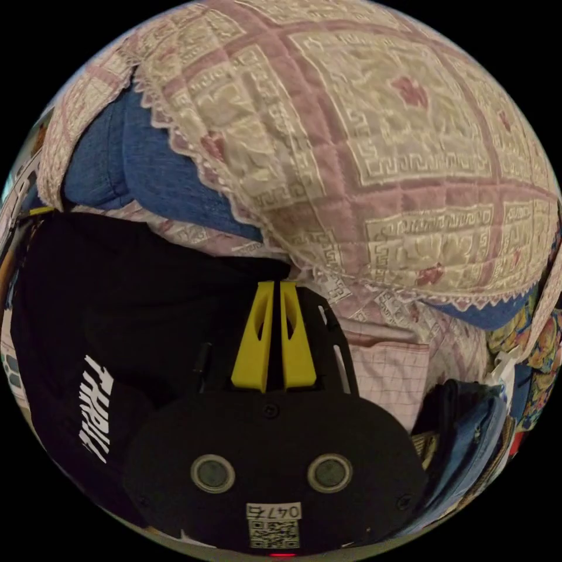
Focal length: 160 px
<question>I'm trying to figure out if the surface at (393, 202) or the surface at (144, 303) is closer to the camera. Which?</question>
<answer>the surface at (393, 202)</answer>
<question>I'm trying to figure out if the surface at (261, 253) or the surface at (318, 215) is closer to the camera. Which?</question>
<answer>the surface at (318, 215)</answer>
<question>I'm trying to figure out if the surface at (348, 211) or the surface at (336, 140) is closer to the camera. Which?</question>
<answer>the surface at (336, 140)</answer>
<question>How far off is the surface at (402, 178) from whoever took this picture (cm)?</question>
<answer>approximately 9 cm</answer>
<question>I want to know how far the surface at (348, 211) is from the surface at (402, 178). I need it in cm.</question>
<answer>approximately 5 cm</answer>
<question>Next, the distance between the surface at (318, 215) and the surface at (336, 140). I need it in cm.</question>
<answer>approximately 6 cm</answer>
